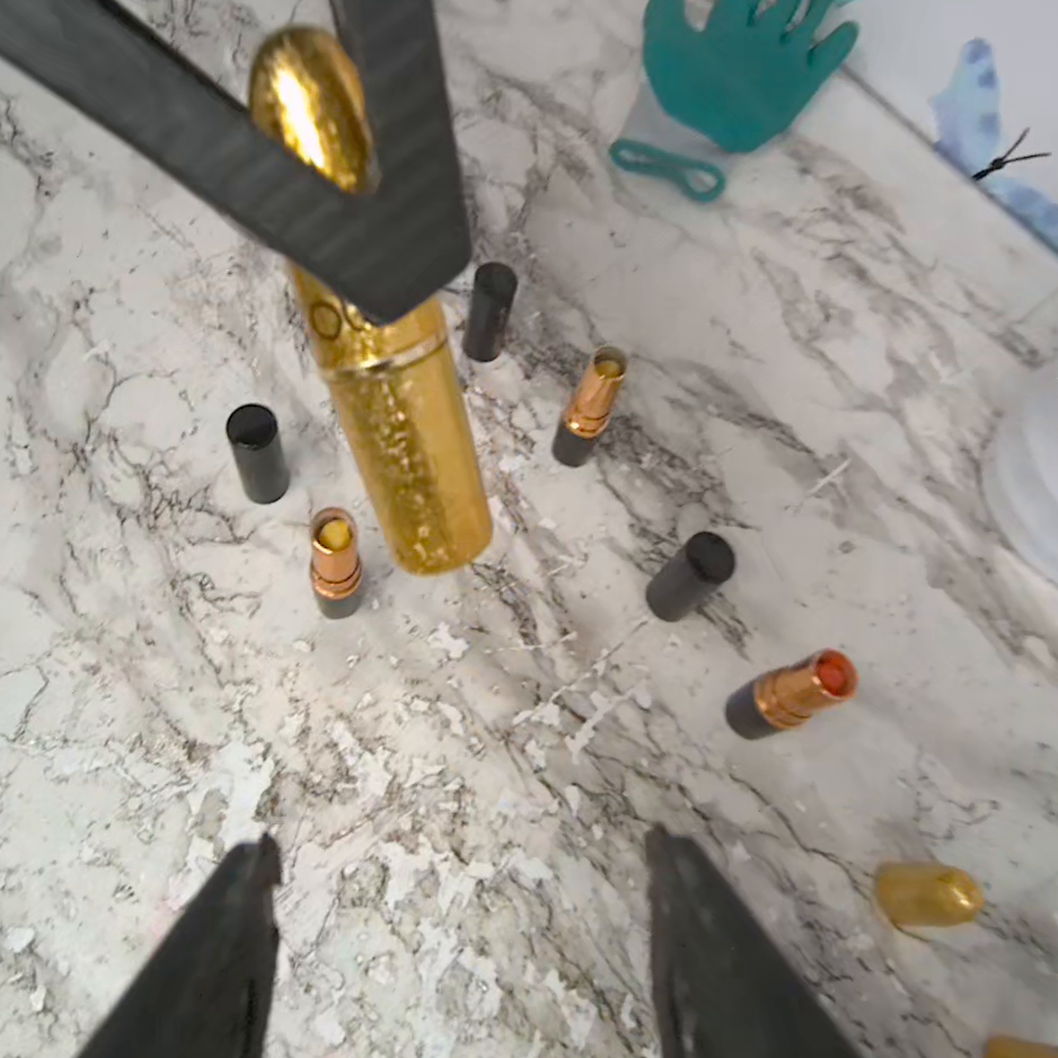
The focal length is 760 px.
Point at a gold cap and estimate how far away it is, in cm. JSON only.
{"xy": [923, 893], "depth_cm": 26.2}
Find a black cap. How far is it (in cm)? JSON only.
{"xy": [253, 428], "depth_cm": 29.5}
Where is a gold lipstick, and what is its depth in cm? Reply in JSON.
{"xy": [298, 56], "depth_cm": 8.2}
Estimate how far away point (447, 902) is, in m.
0.266
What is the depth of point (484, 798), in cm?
28.2
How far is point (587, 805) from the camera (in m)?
0.285
